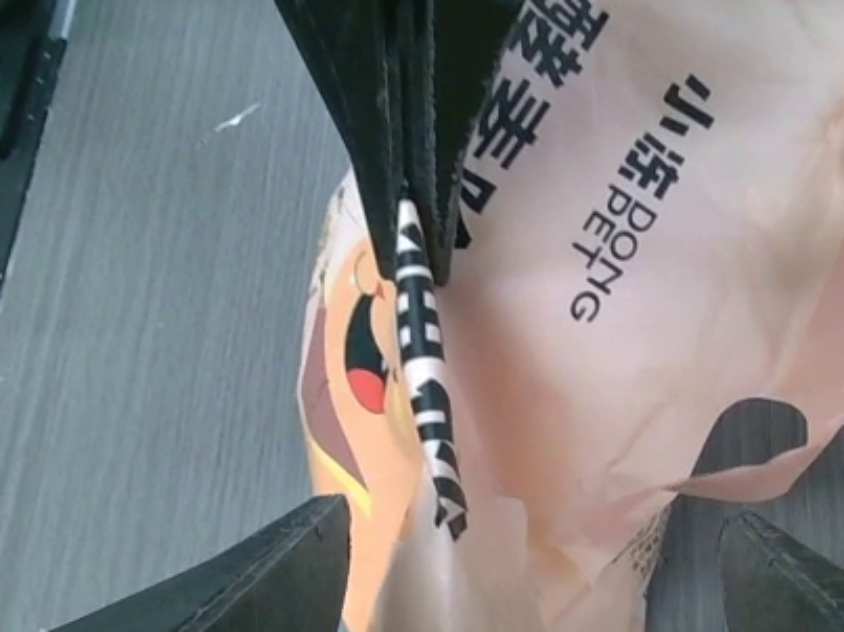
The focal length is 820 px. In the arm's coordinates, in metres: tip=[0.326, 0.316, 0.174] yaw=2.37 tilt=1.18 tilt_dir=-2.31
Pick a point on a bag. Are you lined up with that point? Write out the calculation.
Bag: pixel (725, 101)
Spot straight below the gripper: (554, 567)
Error right in the image ≈ 0.043 m
Error up in the image ≈ 0.101 m
Image right, in the arm's axes = (cos(yaw), sin(yaw)) = (cos(2.37), sin(2.37)) = (-0.717, 0.697)
Image up, in the arm's axes = (-sin(yaw), cos(yaw)) = (-0.697, -0.717)
Move = error right · image right + error up · image up = 0.043 · (-0.717, 0.697) + 0.101 · (-0.697, -0.717) = (-0.101, -0.042) m
Goal = tip + move = (0.326, 0.316) + (-0.101, -0.042) = (0.225, 0.274) m
Length of the move = √((-0.101)² + (-0.042)²) = 0.109 m
Lined up (within 0.02 m)? 0.109 ≥ 0.02, so no
